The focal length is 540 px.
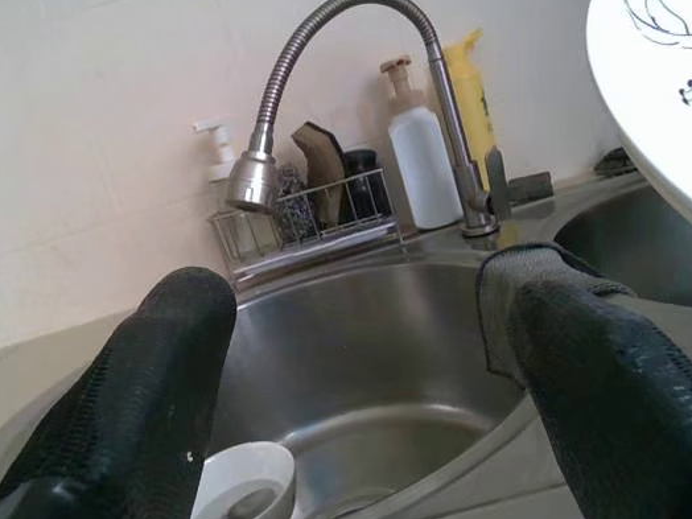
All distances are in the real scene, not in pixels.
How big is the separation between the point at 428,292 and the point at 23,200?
500 millimetres

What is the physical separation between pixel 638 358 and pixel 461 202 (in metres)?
0.49

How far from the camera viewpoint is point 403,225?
2.030 feet

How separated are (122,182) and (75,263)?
0.393 ft

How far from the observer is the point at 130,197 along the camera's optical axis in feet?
2.13

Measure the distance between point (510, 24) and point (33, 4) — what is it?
547 millimetres

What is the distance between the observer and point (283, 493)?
1.503 ft

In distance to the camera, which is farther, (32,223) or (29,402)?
(32,223)

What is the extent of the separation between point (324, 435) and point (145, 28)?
498 millimetres

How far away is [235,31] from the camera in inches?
24.01

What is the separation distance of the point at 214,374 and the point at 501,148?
605 millimetres

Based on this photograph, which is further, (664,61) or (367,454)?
(367,454)

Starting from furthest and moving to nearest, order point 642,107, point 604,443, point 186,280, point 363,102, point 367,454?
point 363,102 > point 367,454 > point 642,107 > point 186,280 > point 604,443

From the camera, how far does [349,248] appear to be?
59.8cm

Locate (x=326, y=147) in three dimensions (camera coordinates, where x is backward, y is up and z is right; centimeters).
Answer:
(-55.8, 11.7, -2.0)

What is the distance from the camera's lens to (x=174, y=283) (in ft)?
0.30

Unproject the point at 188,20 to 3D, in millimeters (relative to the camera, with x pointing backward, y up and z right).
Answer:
(-606, 276, -182)

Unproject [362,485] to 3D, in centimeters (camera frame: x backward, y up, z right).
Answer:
(-51.3, -21.2, 1.5)

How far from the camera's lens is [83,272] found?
66.8 cm

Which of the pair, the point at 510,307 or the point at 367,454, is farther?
the point at 367,454

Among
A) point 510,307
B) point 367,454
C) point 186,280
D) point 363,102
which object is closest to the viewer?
point 186,280

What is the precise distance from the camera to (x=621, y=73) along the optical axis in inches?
6.91

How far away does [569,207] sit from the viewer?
1.837 feet
